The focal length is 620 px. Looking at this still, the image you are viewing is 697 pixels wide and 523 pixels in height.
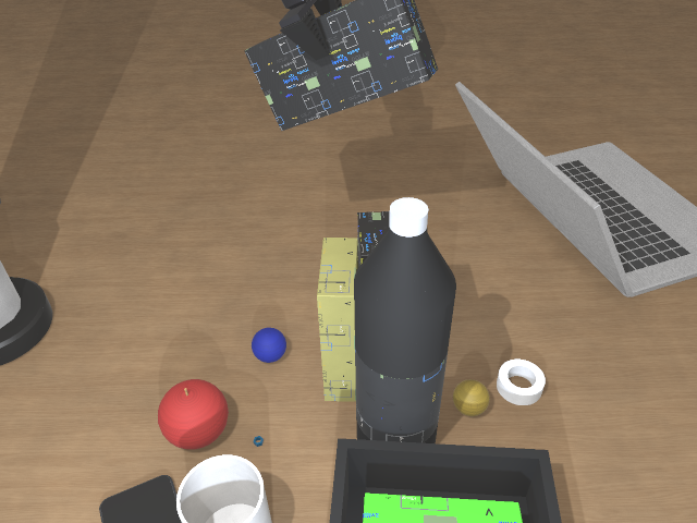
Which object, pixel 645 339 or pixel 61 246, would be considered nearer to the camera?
pixel 645 339

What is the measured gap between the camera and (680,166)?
107.1 centimetres

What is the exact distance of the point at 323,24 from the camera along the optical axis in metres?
0.58

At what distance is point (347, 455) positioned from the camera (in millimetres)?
600

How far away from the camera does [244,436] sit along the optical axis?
2.259ft

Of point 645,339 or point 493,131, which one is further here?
point 493,131

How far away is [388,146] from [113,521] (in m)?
0.77

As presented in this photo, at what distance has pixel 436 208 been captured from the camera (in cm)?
99.4

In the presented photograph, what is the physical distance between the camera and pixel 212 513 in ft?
2.03

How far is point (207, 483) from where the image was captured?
0.58m

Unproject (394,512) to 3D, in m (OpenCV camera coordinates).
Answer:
(0.040, 0.217, 0.536)

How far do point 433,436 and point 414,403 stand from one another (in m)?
0.09

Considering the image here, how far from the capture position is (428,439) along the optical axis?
0.64m

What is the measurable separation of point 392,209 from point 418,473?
285 millimetres

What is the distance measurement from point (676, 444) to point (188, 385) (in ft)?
1.74

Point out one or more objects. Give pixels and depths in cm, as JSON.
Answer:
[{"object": "box", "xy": [338, 317], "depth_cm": 62.5}, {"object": "ball", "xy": [471, 398], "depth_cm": 67.7}]

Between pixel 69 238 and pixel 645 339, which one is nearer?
pixel 645 339

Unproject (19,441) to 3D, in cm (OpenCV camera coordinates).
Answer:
(-36.7, 20.1, 68.9)
